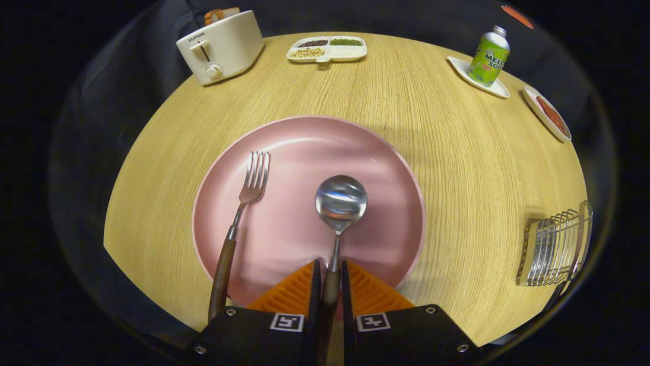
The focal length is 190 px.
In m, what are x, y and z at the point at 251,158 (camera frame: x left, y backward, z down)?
(0.078, -0.197, -0.030)

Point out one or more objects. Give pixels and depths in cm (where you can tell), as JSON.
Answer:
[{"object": "pink plate", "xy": [385, 160], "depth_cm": 17.6}, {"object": "holder", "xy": [555, 248]}, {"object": "table", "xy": [451, 141], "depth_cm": 20.3}, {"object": "divided tray", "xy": [327, 49], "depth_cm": 30.8}, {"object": "spoon", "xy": [340, 201], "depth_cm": 16.1}, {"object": "green bottle", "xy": [488, 57]}]

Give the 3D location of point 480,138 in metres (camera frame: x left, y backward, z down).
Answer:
(-0.215, -0.200, -0.072)

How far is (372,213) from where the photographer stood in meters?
0.17

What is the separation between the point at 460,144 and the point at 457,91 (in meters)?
0.15

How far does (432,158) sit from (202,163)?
0.951ft

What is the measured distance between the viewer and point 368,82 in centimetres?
26.4

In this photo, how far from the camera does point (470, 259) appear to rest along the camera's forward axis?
0.14m

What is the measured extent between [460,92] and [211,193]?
410mm

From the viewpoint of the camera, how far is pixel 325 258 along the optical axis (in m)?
0.16

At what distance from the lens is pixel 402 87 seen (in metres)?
0.25

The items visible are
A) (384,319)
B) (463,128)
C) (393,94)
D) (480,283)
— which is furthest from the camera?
(393,94)

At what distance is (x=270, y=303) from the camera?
84 mm

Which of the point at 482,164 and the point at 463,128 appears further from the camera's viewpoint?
the point at 463,128

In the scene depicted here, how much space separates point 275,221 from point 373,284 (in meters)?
0.11

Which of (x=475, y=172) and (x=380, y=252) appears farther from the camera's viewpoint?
(x=475, y=172)

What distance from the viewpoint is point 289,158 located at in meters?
0.20

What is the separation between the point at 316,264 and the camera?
5.46 inches
